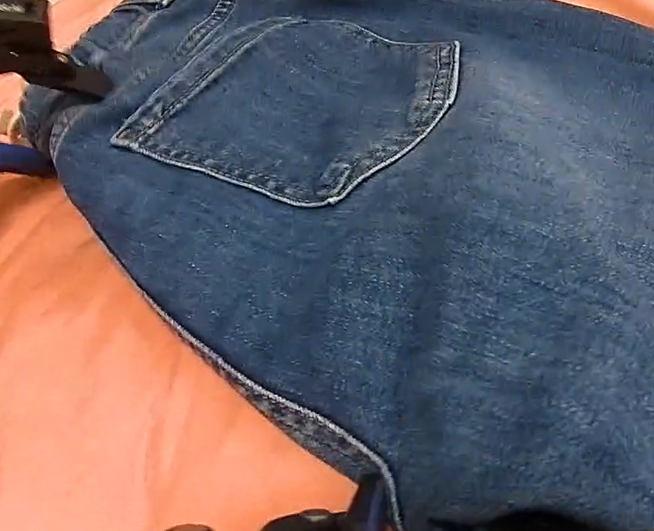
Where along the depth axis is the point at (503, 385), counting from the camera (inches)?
4.2 inches
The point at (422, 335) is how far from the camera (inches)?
4.8 inches
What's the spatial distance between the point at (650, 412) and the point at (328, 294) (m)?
0.079 metres
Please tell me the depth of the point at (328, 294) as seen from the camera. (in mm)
141 millimetres
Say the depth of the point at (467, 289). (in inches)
4.9 inches
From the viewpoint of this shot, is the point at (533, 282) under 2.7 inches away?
no
